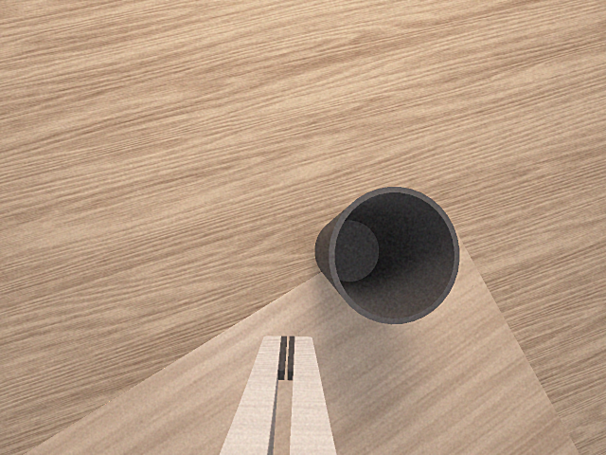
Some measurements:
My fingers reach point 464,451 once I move 4.9 in to the right, 6.6 in down and 4.3 in forward.
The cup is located 5.8 in from the end effector's fingertips.
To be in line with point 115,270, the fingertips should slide 4.6 in to the left.
